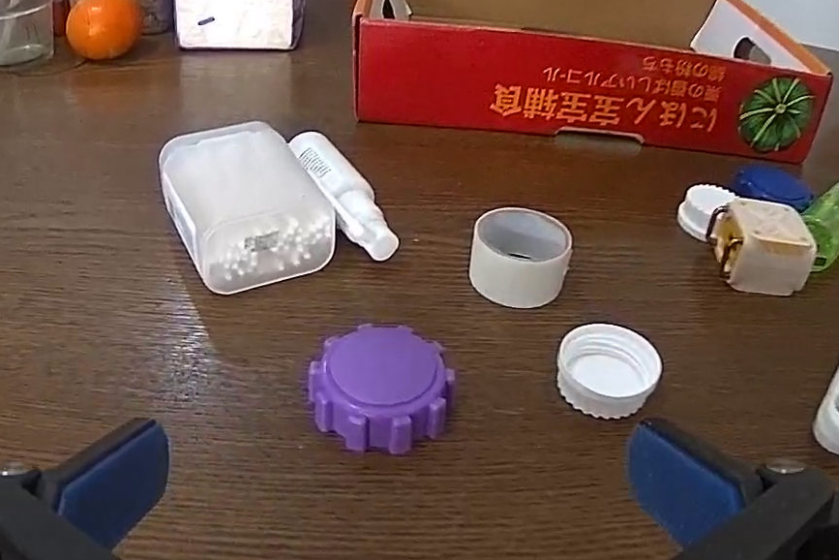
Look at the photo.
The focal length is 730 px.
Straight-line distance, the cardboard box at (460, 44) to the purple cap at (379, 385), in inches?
about 9.6 inches

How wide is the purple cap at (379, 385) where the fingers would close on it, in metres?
about 0.051 metres

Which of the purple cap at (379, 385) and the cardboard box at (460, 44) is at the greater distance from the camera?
the cardboard box

